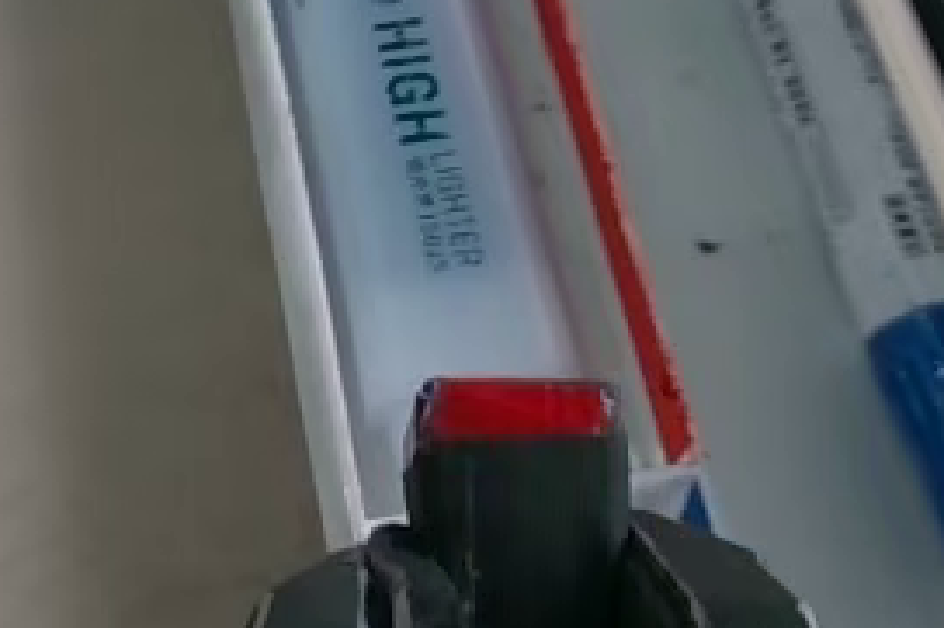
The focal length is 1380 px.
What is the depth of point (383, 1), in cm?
17.2
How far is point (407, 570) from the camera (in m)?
0.09
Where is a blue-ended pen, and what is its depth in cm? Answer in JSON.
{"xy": [838, 105], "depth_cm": 17.6}
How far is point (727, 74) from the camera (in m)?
0.18
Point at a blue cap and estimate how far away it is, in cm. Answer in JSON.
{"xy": [928, 355], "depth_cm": 15.9}
